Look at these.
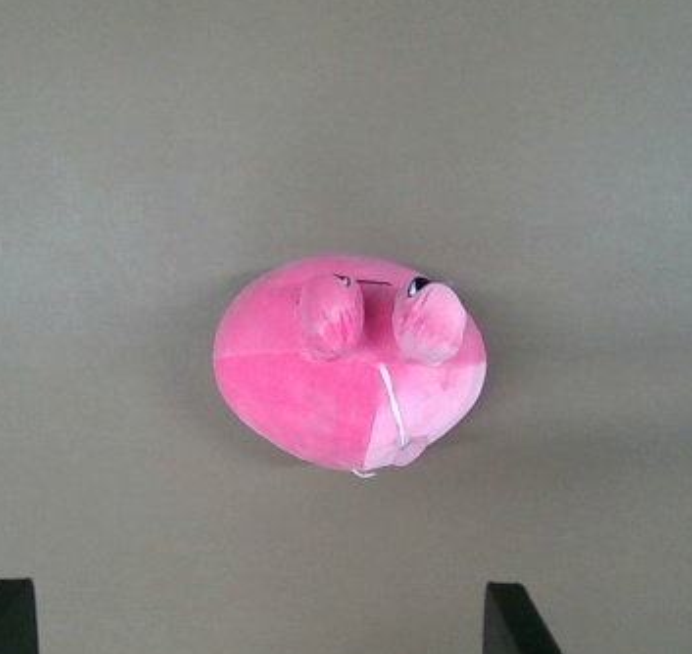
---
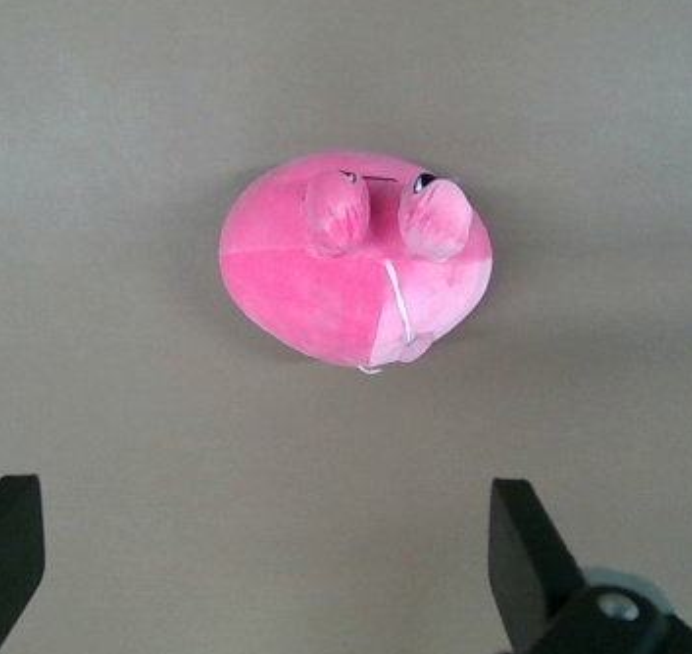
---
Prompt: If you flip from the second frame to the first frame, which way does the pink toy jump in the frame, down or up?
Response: Down

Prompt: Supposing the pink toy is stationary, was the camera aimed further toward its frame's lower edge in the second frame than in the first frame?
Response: Yes

